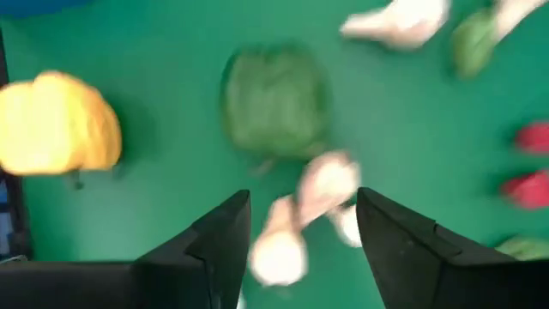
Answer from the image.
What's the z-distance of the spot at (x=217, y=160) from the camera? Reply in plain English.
The spot at (x=217, y=160) is at a depth of 24.8 cm.
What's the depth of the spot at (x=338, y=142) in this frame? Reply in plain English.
Measured from the camera, the spot at (x=338, y=142) is 23.4 cm away.
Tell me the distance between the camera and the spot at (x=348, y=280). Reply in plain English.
The picture puts the spot at (x=348, y=280) at a depth of 23.5 cm.
